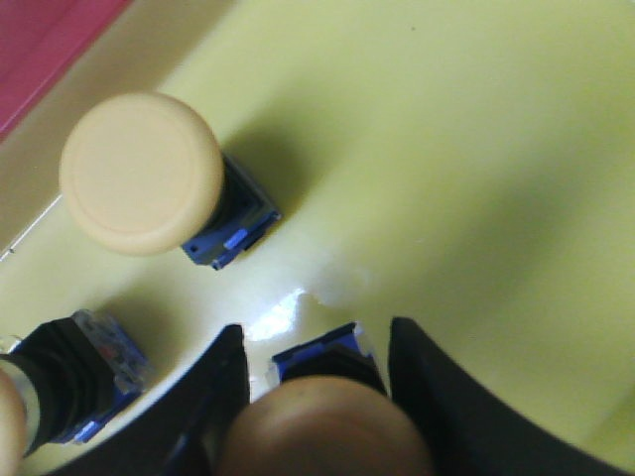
The yellow button at pixel (x=142, y=163): how wide, in centimetres? 4.0 cm
How far off is the yellow button at pixel (x=142, y=163) from whoever took this picture, in centimetres? 11.8 cm
